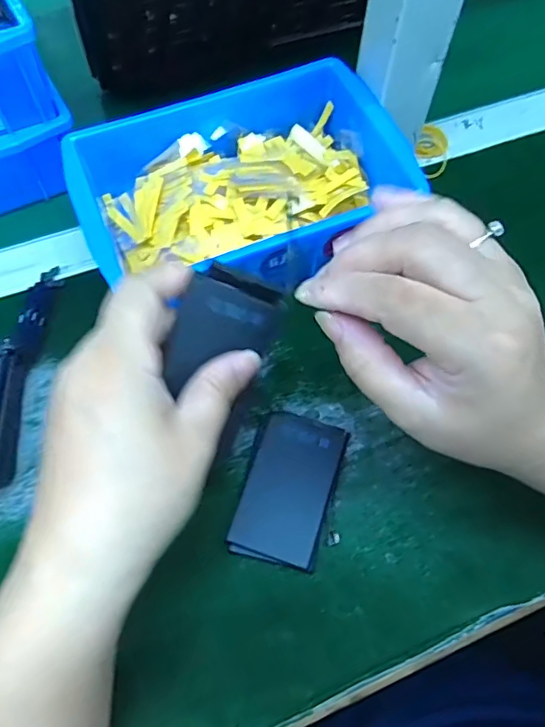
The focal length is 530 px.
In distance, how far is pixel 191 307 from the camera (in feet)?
0.736

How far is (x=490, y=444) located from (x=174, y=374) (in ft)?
0.429

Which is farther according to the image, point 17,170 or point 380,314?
point 17,170

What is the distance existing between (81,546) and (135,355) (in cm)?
6.8

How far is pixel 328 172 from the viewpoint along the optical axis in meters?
0.363

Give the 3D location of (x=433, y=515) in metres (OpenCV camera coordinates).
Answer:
(0.090, 0.085, 0.295)

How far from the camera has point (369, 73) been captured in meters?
0.349

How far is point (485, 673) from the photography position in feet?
1.269

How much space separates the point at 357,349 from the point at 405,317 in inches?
1.10

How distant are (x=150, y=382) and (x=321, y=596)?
0.158m

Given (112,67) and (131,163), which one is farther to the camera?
(112,67)

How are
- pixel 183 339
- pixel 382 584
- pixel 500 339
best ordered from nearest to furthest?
pixel 500 339 < pixel 183 339 < pixel 382 584

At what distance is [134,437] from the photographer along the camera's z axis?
0.184m

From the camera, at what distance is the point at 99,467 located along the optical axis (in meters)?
0.182

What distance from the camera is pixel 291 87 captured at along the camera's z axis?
0.373m

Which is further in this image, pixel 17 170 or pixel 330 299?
pixel 17 170

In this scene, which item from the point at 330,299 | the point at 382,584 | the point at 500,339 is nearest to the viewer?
the point at 500,339

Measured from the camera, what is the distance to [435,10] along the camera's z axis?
299mm

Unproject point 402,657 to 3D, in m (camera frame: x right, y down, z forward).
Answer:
(0.064, 0.146, 0.262)

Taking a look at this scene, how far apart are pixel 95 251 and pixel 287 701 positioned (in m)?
0.255

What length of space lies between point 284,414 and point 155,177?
19.0 centimetres

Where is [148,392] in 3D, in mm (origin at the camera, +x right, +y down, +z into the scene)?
(-45, 11, 191)

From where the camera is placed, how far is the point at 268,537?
28.2 cm
